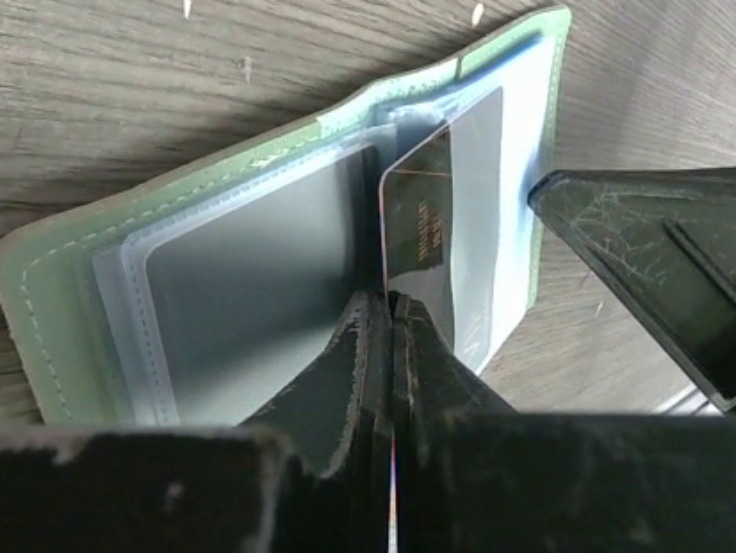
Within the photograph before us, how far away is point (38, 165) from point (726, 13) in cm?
30.4

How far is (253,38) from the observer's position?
0.119 m

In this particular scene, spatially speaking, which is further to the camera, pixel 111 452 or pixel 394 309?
pixel 394 309

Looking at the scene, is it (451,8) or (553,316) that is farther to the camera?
(553,316)

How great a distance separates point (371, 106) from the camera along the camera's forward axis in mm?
139

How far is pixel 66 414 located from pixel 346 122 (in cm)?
7.0

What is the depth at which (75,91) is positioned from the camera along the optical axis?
0.100 metres

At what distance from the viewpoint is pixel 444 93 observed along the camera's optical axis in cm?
15.3

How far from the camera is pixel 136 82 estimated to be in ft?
0.349

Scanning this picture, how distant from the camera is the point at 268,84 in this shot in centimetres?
12.5

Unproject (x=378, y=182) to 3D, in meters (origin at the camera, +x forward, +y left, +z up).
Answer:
(0.144, -0.002, 0.019)

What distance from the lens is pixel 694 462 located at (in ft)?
0.108

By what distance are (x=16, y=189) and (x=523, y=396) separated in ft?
0.727

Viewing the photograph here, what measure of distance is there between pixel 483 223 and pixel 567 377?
0.514ft

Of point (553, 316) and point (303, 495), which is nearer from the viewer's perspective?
point (303, 495)

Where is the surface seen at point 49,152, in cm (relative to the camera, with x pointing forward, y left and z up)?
(10.1, 4.5, 1.8)

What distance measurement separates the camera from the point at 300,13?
0.407 feet
